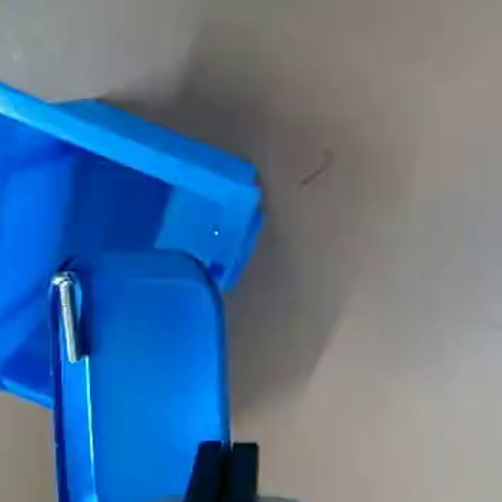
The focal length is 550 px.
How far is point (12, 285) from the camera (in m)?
0.269
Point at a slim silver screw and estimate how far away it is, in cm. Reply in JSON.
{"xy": [63, 280], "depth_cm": 16.6}
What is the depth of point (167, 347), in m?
0.168
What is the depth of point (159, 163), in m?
0.201
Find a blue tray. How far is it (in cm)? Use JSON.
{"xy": [141, 398], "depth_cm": 17.0}
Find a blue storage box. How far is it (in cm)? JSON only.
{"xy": [82, 180], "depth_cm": 28.4}
